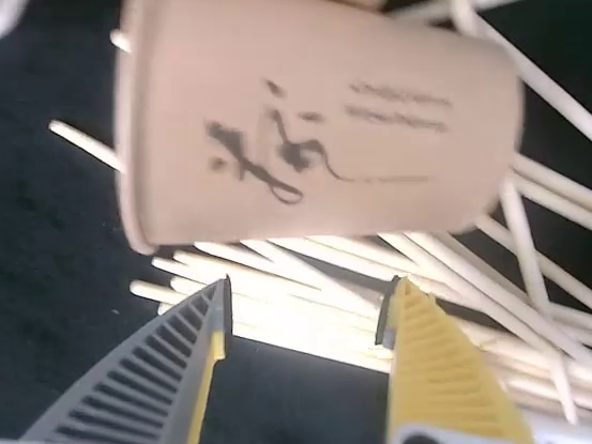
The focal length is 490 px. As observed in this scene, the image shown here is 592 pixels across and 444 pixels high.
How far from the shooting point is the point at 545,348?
7.36 inches

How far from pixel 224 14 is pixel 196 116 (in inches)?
0.81

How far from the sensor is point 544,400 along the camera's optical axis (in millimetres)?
200

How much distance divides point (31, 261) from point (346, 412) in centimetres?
14.5

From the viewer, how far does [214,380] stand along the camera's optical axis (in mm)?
208

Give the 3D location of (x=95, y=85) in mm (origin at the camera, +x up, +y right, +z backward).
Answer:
(49, -72, -174)

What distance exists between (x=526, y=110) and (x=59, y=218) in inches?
6.93

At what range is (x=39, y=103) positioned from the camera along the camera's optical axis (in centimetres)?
17.6

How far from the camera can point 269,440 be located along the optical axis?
217 mm

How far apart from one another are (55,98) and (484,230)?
0.533 ft

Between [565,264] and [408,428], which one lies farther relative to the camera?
[565,264]

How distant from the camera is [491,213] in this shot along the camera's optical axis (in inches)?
7.25

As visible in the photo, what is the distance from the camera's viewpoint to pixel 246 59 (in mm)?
97

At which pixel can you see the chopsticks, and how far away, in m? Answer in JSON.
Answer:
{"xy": [452, 295], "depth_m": 0.188}

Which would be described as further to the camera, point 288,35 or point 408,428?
point 288,35

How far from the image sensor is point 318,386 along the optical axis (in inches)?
8.17

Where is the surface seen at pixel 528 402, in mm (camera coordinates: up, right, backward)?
(-73, 94, -201)
